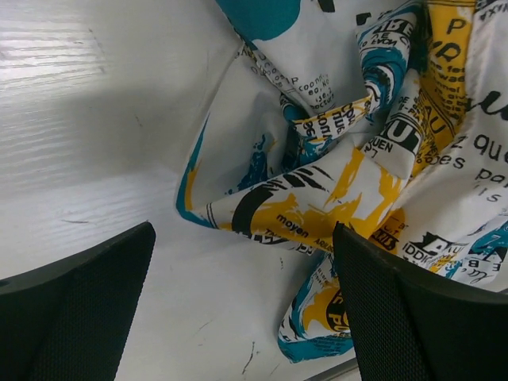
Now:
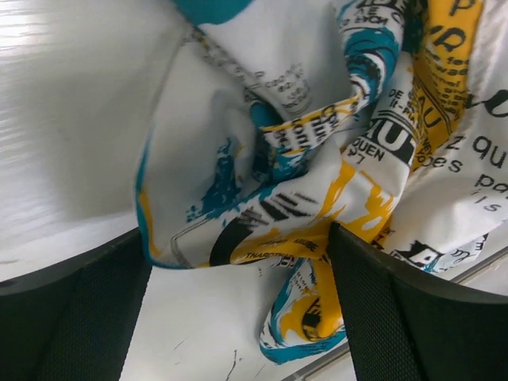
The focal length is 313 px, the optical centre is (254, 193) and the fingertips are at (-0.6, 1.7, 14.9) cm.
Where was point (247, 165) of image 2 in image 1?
[278, 158]
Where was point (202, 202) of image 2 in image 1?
[237, 188]
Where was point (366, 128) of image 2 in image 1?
[380, 131]
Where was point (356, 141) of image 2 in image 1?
[371, 140]
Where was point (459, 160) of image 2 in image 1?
[462, 157]
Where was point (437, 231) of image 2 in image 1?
[446, 222]
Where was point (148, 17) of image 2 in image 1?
[210, 37]
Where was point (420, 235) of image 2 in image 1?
[431, 227]
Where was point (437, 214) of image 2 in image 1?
[445, 208]
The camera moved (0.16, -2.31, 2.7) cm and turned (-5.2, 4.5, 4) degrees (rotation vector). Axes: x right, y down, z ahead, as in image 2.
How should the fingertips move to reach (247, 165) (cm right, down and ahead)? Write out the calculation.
Same point in image 1: (278, 158)
Lens distortion: small
With the camera's turn undone = (278, 158) rotated by (5.2, -4.5, -4) degrees = (250, 128)
Parallax in y = 128 − 165 = -37 px
Pixels from centre = 128 − 193 = -65 px
Depth = (focal length × move down − pixels from centre × move ahead) ÷ parallax = (313 × (-2.31) − (-65) × 2.7) ÷ (-37) = (-723.03 − (-175.5)) ÷ (-37) = -547.53 ÷ (-37) = 14.8 cm
Right of the camera = (x − centre x) × depth ÷ focal length = (247 − 254) × 14.8 ÷ 313 = -0.3 cm
Down from the camera = (y − centre y) × depth ÷ focal length = (165 − 193) × 14.8 ÷ 313 = -1.3 cm
Offset = (right, down, depth) − fingertips = (-0.3, -1.3, 14.8) − (-0.6, 1.7, 14.9) = (0.3, -3.0, -0.1) cm
Between the fingers? no
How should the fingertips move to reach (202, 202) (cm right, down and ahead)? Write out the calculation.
Same point in image 1: (237, 188)
Lens distortion: small
With the camera's turn undone = (237, 188) rotated by (5.2, -4.5, -4) degrees = (211, 161)
Parallax in y = 161 − 202 = -41 px
Pixels from centre = 161 − 193 = -32 px
Depth = (focal length × move down − pixels from centre × move ahead) ÷ parallax = (313 × (-2.31) − (-32) × 2.7) ÷ (-41) = (-723.03 − (-86.4)) ÷ (-41) = -636.63 ÷ (-41) = 15.5 cm
Right of the camera = (x − centre x) × depth ÷ focal length = (202 − 254) × 15.5 ÷ 313 = -2.6 cm
Down from the camera = (y − centre y) × depth ÷ focal length = (202 − 193) × 15.5 ÷ 313 = 0.4 cm
Offset = (right, down, depth) − fingertips = (-2.6, 0.4, 15.5) − (-0.6, 1.7, 14.9) = (-2.0, -1.3, 0.6) cm
Between the fingers? maybe
